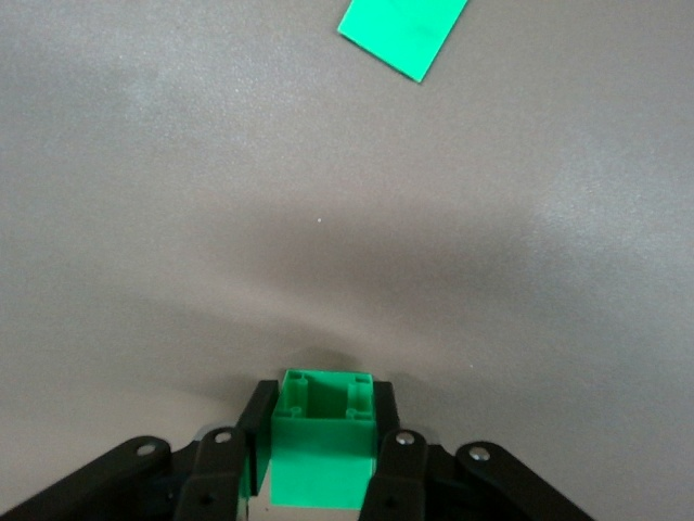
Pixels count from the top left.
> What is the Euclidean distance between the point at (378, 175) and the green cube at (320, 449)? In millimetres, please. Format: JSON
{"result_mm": 94}
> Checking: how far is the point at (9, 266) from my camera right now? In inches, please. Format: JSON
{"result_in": 6.2}
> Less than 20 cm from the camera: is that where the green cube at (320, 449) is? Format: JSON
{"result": true}
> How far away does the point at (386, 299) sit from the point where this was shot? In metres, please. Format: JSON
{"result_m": 0.159}
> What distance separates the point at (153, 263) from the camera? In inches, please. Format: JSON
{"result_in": 6.2}
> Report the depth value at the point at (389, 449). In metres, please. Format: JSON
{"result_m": 0.113}
